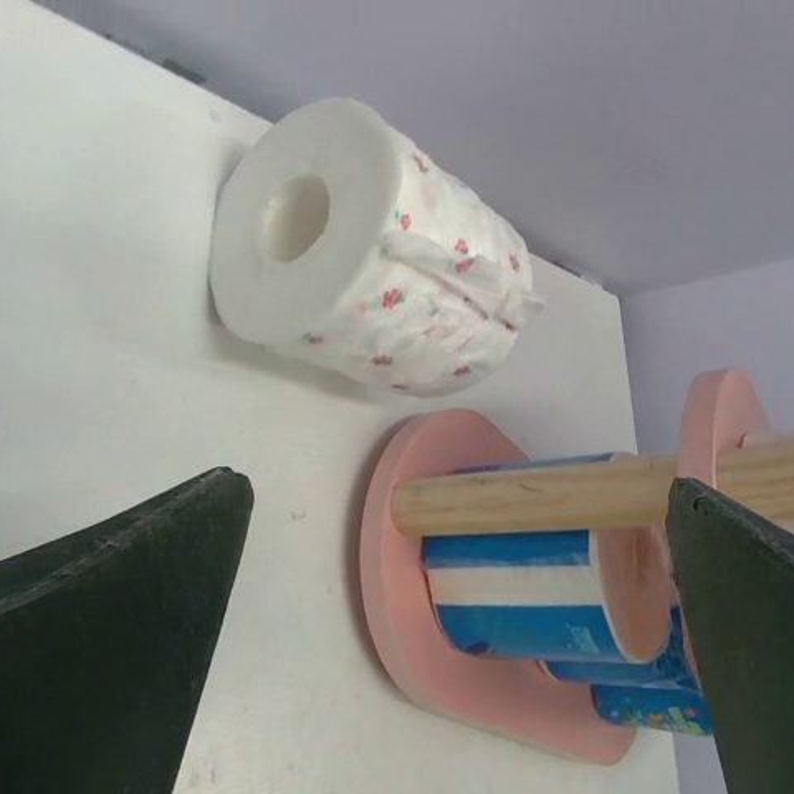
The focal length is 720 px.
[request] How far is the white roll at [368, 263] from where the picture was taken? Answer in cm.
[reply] Approx. 27.6 cm
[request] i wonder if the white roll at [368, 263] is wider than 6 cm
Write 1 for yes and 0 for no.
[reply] 1
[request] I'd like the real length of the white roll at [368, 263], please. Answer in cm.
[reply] Approx. 15.3 cm
